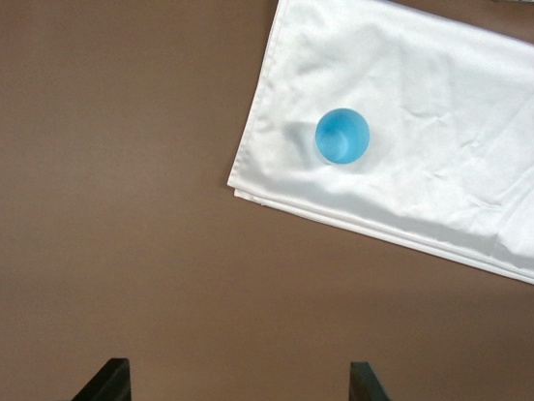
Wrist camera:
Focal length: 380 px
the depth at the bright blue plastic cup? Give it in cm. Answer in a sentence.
It's roughly 54.1 centimeters from the lens.
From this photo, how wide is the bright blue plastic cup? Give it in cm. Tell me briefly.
Looks like 7.5 centimeters.
